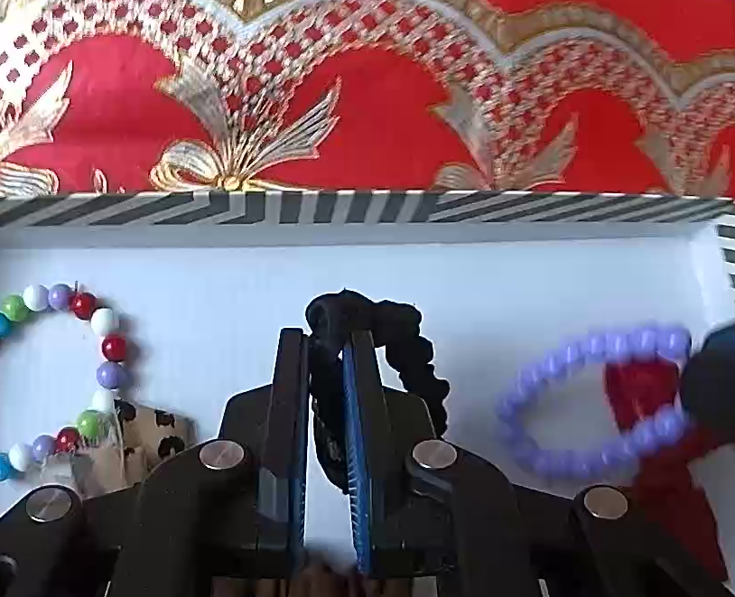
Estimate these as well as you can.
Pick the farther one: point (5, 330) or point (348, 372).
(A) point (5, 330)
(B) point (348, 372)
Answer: A
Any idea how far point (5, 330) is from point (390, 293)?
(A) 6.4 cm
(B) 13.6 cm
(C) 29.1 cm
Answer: B
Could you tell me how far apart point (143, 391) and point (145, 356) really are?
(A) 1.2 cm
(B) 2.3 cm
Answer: A
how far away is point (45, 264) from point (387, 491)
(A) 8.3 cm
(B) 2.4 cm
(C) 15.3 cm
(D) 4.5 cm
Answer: C
